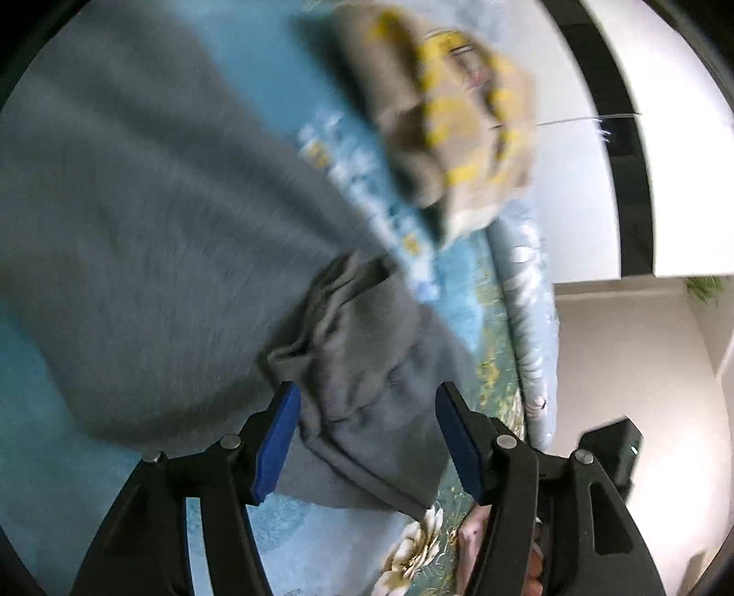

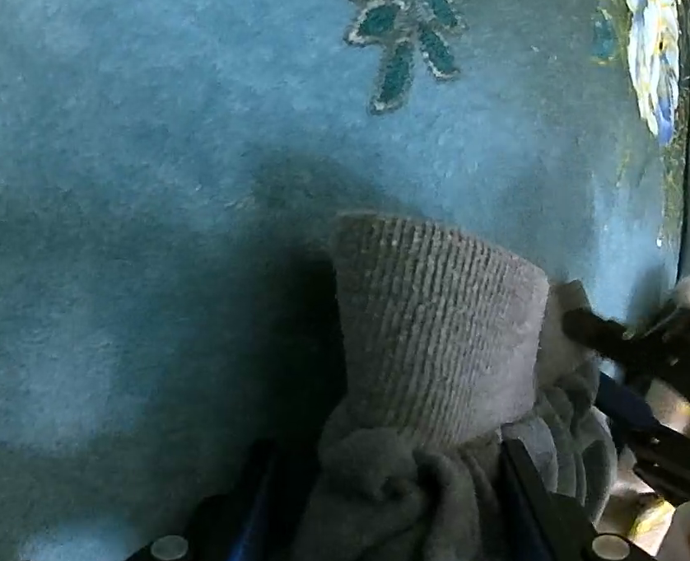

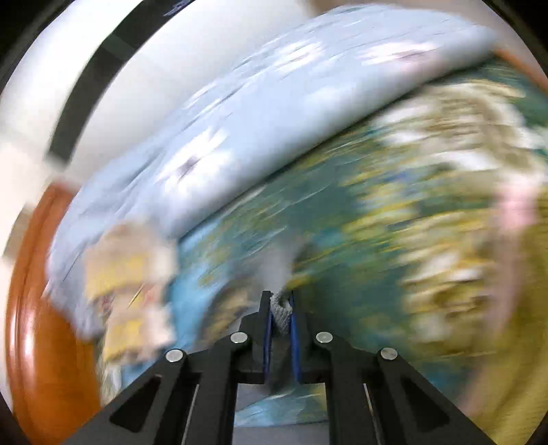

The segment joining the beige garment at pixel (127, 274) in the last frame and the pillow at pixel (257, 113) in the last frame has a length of 41.9 centimeters.
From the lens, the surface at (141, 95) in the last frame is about 85.9 centimeters away.
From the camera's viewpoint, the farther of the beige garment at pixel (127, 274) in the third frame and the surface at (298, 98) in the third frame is the beige garment at pixel (127, 274) in the third frame.
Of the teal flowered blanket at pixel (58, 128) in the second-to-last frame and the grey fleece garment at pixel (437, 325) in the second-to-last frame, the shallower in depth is the teal flowered blanket.
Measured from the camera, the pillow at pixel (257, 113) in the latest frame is 33.0 centimeters away.
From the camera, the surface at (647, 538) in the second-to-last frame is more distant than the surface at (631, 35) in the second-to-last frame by 5.3 centimeters.
